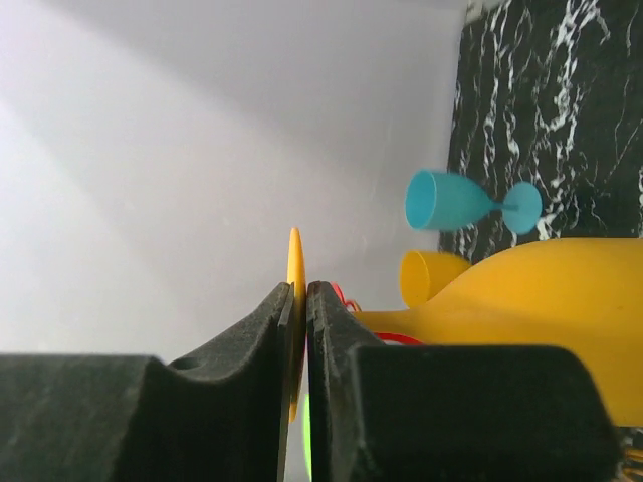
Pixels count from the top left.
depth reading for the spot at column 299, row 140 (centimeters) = 71.5
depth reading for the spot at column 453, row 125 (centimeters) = 73.9
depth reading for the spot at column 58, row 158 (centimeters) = 62.8
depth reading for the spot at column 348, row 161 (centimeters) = 74.5
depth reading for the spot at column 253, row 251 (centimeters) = 73.4
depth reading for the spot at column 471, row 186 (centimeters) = 50.8
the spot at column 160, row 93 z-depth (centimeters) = 64.5
